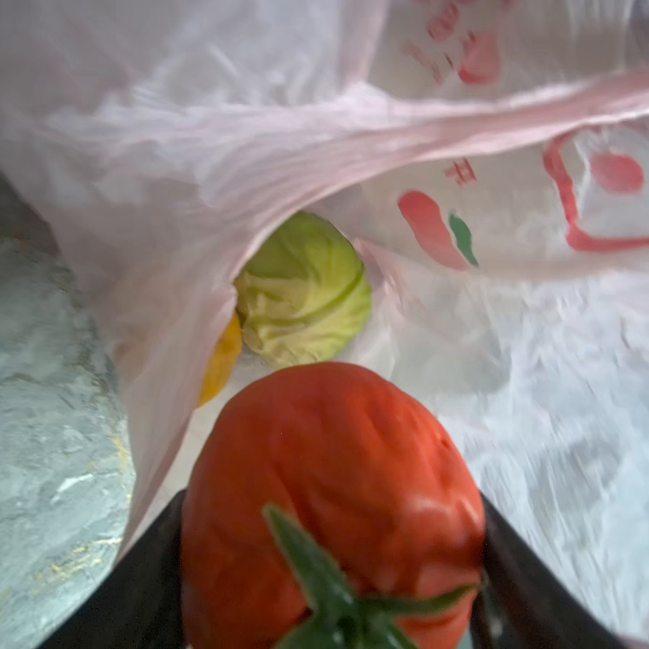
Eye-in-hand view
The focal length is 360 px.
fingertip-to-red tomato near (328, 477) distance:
0.033 m
